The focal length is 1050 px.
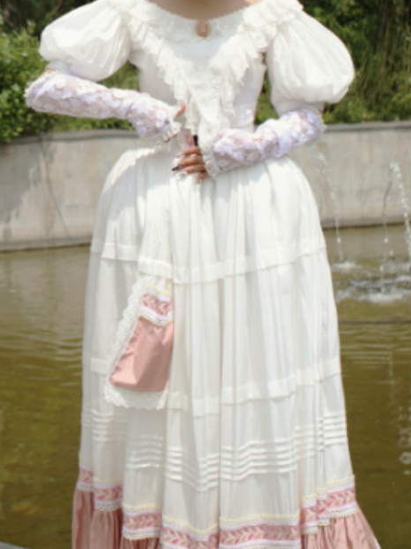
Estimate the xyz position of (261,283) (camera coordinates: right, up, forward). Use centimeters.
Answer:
(12, -2, 230)

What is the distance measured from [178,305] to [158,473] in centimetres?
38

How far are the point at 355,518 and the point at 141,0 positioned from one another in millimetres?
1306

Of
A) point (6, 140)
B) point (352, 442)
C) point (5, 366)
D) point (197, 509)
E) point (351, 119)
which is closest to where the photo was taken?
point (197, 509)

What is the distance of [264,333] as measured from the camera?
7.51 ft

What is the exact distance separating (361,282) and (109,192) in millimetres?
6476

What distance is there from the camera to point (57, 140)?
476 inches

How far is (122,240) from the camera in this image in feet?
7.89

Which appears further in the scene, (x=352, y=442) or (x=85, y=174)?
(x=85, y=174)

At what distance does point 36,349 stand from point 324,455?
444 centimetres

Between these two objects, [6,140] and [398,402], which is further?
[6,140]

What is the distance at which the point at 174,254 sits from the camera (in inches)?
92.0

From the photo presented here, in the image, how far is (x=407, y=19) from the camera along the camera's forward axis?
1531cm

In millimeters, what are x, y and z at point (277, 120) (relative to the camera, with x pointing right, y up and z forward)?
(169, 360, 2444)

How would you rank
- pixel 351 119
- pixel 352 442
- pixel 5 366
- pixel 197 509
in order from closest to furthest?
pixel 197 509 < pixel 352 442 < pixel 5 366 < pixel 351 119

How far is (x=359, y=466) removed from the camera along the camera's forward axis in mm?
4257

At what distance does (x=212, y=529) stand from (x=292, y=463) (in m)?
0.23

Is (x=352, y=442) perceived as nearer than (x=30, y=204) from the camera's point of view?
Yes

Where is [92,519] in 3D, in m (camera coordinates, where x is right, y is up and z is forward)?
(-0.26, -0.57, 2.47)

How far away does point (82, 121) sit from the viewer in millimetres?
13495

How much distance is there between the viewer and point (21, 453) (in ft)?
15.1

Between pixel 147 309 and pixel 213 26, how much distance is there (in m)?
0.71

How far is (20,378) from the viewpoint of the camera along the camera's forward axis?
5.94m
